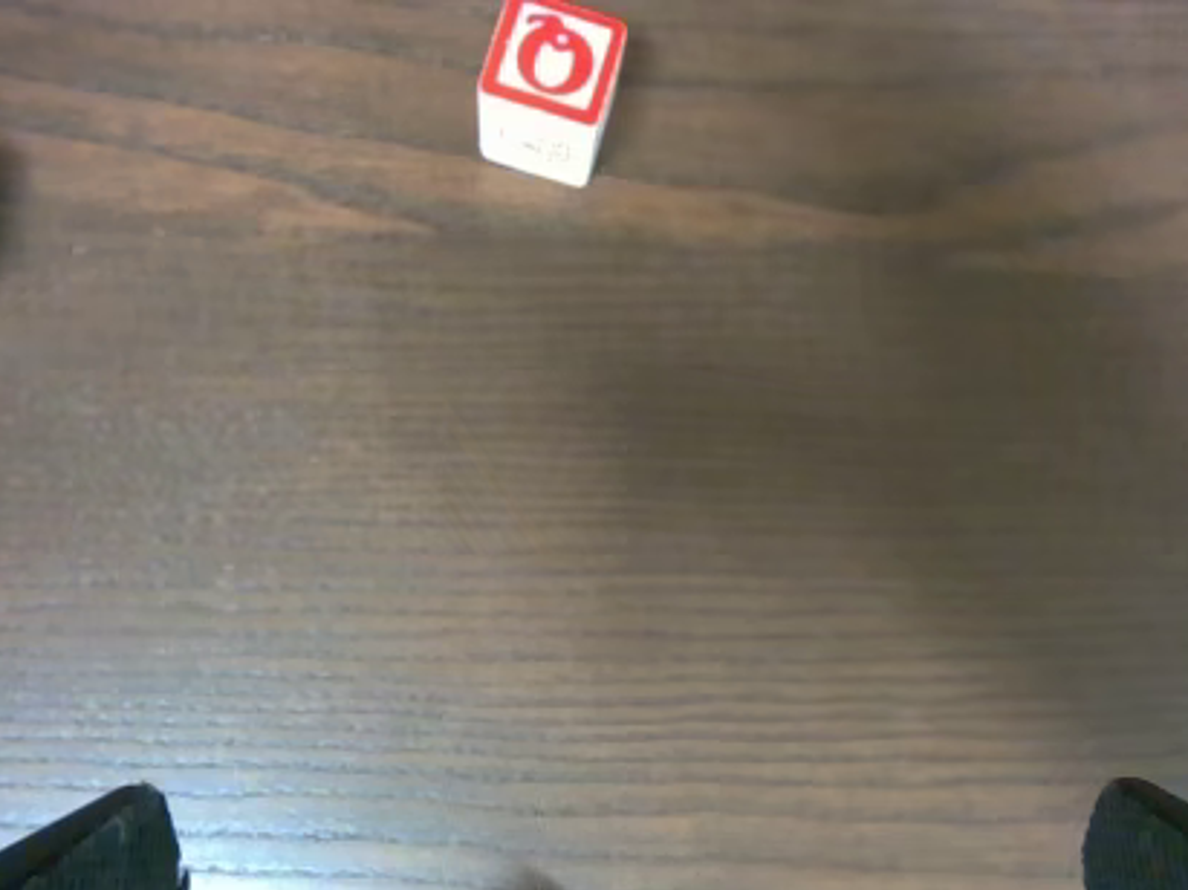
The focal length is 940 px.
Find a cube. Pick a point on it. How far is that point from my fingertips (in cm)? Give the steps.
Where the fingertips would meet: at (616, 860), depth: about 9.5 cm
Cube: at (553, 59), depth: about 22.1 cm
Forward = object depth - fingertip depth = 22.1 - 9.5 = 12.6 cm
Right of the fingertips: about -1.5 cm
Down from the fingertips: about -14.3 cm
Straight-line distance = sqrt(forward^2 + right^2 + down^2) = sqrt(12.6^2 + (-1.5)^2 + (-14.3)^2) = 19.1 cm
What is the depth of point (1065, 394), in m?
0.257
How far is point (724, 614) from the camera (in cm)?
23.7
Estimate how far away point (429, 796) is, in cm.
22.3
